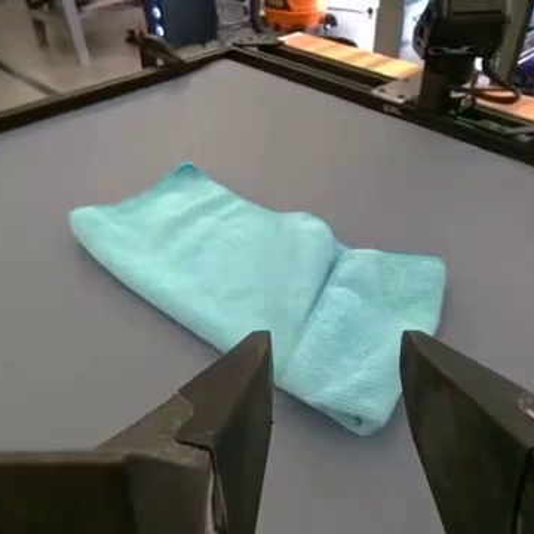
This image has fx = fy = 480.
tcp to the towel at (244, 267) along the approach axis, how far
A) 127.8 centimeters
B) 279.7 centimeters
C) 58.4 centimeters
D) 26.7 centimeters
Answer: D) 26.7 centimeters
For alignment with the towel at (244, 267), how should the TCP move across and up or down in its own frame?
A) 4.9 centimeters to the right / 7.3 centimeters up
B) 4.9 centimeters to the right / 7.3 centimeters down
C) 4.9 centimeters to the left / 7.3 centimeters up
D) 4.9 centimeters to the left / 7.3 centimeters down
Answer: D) 4.9 centimeters to the left / 7.3 centimeters down
